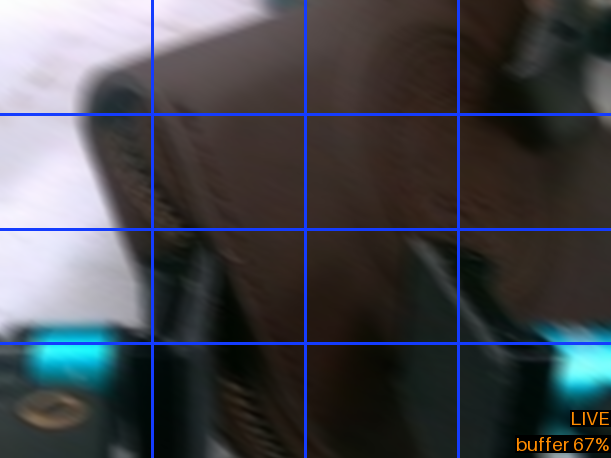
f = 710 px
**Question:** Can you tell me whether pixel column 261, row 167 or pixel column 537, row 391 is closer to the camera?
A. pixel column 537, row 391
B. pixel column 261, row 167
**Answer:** A. pixel column 537, row 391

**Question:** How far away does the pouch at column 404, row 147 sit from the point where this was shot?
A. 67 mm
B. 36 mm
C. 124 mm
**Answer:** C. 124 mm

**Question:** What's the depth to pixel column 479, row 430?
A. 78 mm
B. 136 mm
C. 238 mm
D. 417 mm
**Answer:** A. 78 mm

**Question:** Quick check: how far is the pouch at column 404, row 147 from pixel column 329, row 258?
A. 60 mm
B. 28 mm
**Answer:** B. 28 mm

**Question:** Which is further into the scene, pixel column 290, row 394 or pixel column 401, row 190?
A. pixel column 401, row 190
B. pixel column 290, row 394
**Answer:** A. pixel column 401, row 190

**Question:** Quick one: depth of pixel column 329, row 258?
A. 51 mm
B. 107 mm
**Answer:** B. 107 mm

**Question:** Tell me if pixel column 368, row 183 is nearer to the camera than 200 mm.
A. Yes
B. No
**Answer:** A. Yes

